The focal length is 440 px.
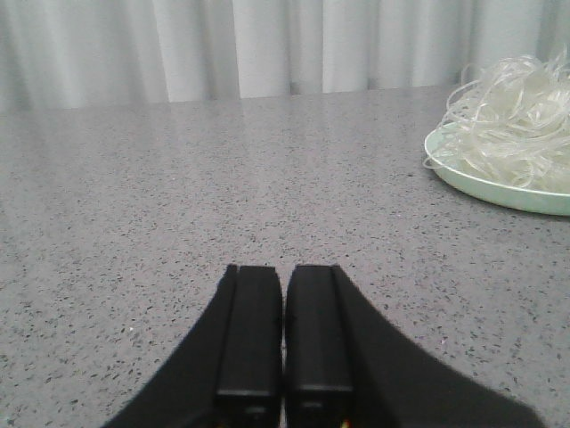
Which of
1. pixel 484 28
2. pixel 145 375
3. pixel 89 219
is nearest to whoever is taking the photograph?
pixel 145 375

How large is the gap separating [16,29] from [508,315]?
0.76m

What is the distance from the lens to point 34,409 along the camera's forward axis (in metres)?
0.19

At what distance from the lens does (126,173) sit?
43.3cm

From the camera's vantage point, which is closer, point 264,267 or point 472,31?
point 264,267

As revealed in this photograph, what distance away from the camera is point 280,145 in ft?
1.56

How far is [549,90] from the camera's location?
1.057ft

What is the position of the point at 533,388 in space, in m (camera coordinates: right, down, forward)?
(0.100, 0.078, 0.177)

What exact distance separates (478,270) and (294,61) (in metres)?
0.54

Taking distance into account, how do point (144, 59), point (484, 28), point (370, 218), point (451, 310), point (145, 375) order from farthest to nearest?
point (144, 59)
point (484, 28)
point (370, 218)
point (451, 310)
point (145, 375)

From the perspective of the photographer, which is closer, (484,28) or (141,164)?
(141,164)

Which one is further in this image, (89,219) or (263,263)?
(89,219)

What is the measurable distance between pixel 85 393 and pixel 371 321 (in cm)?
16.1

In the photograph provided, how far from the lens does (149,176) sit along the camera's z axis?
422mm

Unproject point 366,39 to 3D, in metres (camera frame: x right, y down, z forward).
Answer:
(0.125, -0.239, 0.679)

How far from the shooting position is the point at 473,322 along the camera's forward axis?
0.21 metres

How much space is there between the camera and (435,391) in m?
0.06

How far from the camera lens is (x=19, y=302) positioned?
25.5cm

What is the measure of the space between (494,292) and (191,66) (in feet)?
1.95

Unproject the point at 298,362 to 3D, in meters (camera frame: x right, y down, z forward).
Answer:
(0.002, 0.031, 0.080)

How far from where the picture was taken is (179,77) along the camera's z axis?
2.302 feet

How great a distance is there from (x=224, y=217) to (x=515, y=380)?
0.22 metres

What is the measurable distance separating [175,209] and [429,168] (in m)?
0.22
